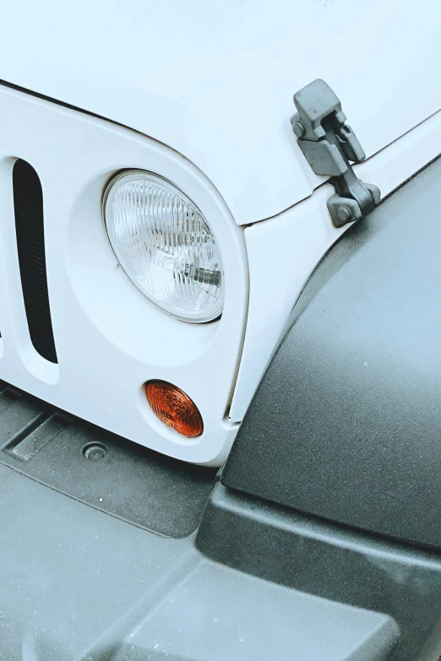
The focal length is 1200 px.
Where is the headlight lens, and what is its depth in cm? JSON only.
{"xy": [165, 245], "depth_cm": 122.8}
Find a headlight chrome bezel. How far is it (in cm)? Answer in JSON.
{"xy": [196, 273], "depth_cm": 121.9}
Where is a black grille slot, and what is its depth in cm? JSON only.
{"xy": [33, 257], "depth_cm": 134.4}
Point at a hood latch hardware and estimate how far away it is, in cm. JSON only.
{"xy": [333, 151], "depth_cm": 115.4}
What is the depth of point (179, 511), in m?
1.296
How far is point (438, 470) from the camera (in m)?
1.120
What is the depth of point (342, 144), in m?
1.169
